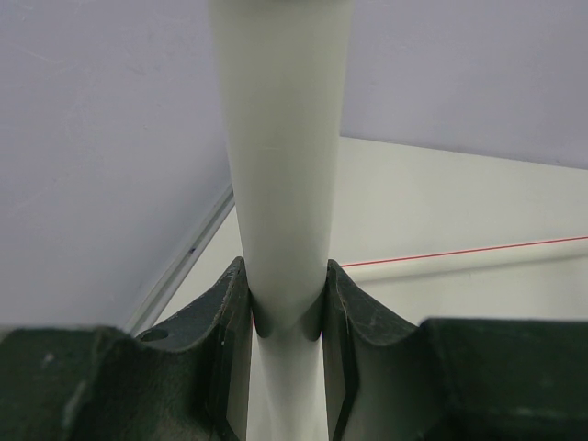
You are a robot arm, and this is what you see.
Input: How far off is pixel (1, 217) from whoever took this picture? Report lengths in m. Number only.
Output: 0.290
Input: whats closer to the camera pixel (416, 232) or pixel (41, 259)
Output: pixel (41, 259)
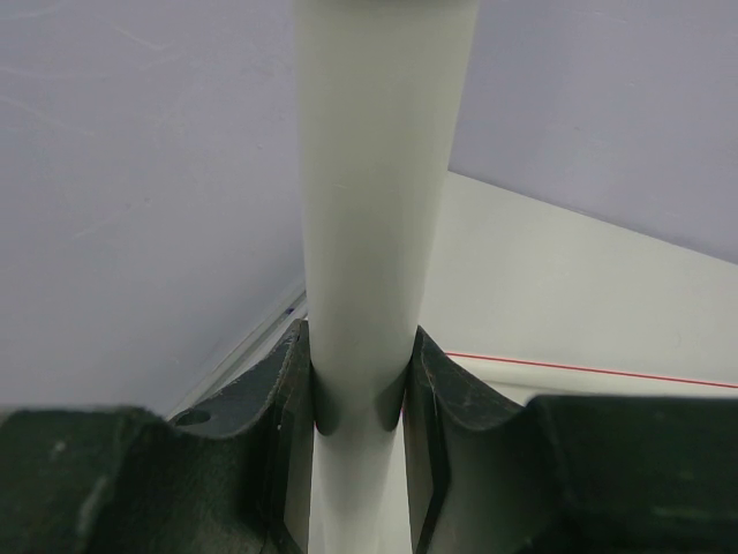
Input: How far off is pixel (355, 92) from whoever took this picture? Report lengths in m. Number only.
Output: 0.065
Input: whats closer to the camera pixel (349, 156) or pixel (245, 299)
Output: pixel (349, 156)
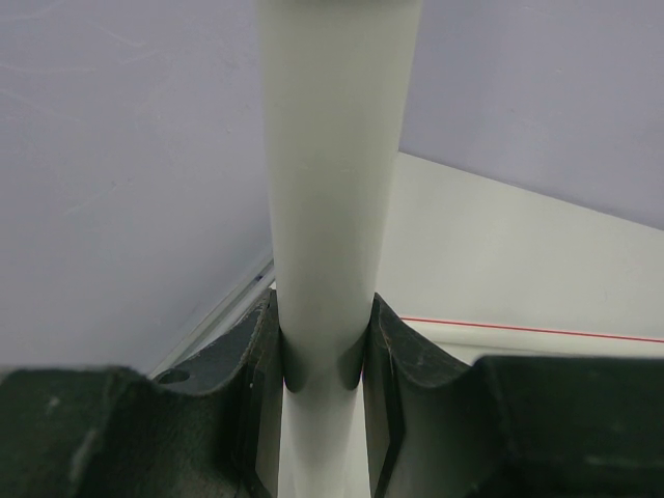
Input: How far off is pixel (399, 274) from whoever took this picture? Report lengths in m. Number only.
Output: 0.490
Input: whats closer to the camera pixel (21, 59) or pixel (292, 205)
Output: pixel (292, 205)
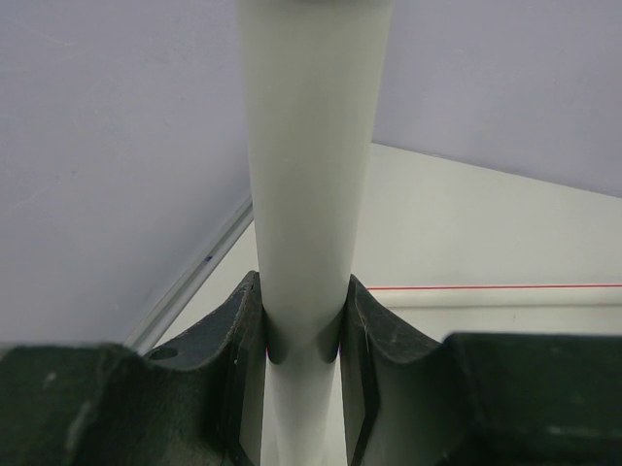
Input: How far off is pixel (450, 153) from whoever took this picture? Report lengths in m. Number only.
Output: 0.642
